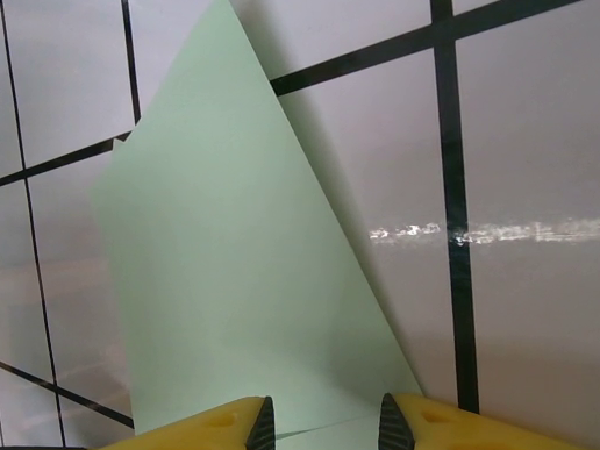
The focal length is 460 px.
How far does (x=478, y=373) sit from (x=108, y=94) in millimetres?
140

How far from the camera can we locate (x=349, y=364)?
0.322 feet

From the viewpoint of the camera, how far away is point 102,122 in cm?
16.0

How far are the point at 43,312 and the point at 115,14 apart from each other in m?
0.139

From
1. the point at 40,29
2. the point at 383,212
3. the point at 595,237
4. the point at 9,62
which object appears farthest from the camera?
the point at 9,62

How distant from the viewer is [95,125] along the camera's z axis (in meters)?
0.163

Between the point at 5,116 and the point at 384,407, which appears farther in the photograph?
the point at 5,116

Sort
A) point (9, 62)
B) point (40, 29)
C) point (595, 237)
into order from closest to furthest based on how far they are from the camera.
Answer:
point (595, 237), point (40, 29), point (9, 62)

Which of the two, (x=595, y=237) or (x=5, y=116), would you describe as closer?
(x=595, y=237)

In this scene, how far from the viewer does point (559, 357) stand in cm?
7.0

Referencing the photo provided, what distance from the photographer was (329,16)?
9.4 cm

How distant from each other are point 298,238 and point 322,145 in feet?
0.071

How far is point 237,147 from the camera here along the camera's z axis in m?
0.116

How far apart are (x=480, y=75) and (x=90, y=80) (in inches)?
5.40

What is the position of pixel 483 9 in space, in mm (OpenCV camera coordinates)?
(30, -35, 74)

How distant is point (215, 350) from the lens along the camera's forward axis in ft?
0.426

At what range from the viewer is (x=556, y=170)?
2.70 inches

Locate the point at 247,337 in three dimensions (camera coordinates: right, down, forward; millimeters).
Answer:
(-14, 30, 120)

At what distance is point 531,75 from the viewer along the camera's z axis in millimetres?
70

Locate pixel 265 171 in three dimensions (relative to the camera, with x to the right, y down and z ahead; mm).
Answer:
(-8, -13, 110)

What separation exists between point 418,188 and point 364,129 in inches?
0.65

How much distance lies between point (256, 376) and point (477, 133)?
81mm

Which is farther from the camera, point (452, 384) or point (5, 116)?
point (5, 116)
